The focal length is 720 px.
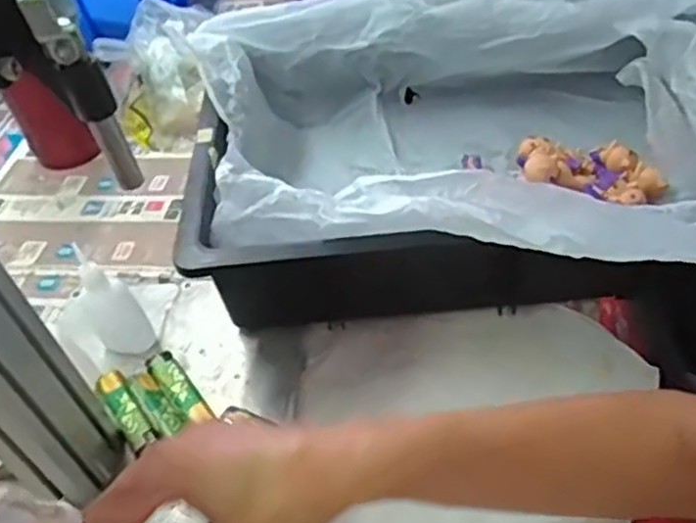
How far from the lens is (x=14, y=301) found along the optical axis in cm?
39.8

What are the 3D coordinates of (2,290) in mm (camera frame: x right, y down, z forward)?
(-183, 16, 391)

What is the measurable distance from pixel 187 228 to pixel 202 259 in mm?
30

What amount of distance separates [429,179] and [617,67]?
0.972ft

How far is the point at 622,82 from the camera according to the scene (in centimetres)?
64.5

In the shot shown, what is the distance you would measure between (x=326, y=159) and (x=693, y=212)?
0.324 metres

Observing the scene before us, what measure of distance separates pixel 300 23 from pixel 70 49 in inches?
11.48

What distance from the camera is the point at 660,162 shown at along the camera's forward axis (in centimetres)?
60.9

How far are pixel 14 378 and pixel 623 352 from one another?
40.1 centimetres

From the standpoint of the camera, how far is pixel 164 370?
0.525 m

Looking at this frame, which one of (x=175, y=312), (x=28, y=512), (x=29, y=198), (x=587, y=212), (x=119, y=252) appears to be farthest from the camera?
(x=29, y=198)

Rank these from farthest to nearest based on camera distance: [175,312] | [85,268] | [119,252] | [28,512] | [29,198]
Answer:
[29,198] > [119,252] > [175,312] > [85,268] > [28,512]

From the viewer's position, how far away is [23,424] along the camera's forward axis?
1.313 feet

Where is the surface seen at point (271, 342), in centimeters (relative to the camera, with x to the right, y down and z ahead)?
(-5.7, 6.2, 54.8)

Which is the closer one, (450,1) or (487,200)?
(487,200)

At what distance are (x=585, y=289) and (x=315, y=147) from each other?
28.8cm

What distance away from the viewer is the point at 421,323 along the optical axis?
1.739 ft

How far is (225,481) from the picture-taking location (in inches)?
12.54

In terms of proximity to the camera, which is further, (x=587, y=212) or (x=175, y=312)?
(x=175, y=312)

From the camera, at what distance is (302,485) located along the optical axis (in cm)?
30.9

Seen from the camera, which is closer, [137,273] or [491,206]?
[491,206]

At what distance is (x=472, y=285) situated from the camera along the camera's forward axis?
538 mm

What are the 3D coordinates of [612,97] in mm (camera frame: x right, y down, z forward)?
(247, -152, 677)
